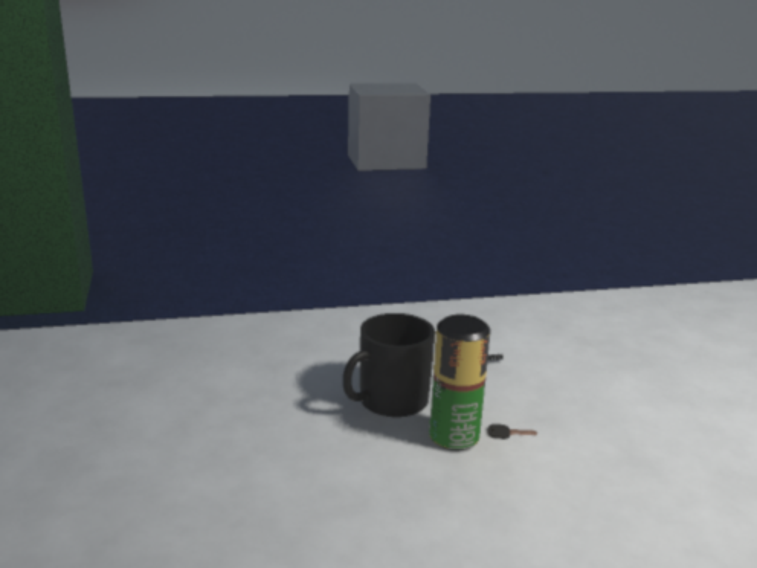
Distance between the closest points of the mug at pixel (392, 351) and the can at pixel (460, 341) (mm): 29 millimetres
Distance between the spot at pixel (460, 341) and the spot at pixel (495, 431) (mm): 140 millimetres
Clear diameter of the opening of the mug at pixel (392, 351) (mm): 72 millimetres
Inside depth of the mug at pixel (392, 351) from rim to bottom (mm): 84 millimetres
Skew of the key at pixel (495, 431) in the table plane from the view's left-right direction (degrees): 3 deg
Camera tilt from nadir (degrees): 65 deg
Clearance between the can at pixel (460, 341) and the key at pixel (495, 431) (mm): 11 millimetres
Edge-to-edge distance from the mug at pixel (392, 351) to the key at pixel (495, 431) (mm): 75 millimetres
